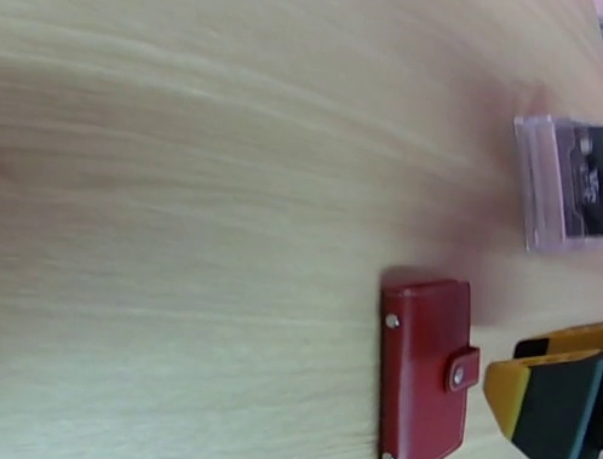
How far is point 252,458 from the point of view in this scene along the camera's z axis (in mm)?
201

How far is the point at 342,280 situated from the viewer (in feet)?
0.785

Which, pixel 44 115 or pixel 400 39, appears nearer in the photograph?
pixel 44 115

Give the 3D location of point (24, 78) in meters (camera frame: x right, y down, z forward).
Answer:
(-0.094, -0.055, 0.151)

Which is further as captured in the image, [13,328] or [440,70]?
[440,70]

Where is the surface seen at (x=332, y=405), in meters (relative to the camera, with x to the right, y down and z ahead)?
(0.016, 0.082, 0.231)

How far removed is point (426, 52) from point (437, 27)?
30mm

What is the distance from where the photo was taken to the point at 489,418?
1.084ft

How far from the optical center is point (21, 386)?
0.472 ft

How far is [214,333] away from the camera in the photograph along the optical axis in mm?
194

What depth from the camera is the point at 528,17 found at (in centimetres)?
43.1

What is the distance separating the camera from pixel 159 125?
18.5 centimetres

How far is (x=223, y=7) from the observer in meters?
0.206

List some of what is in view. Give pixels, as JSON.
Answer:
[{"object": "clear case", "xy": [553, 183]}]

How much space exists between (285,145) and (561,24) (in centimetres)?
47.7

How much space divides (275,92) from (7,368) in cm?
15.7

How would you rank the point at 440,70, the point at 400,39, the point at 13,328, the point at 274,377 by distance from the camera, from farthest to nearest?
the point at 440,70, the point at 400,39, the point at 274,377, the point at 13,328

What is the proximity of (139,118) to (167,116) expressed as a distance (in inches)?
0.46
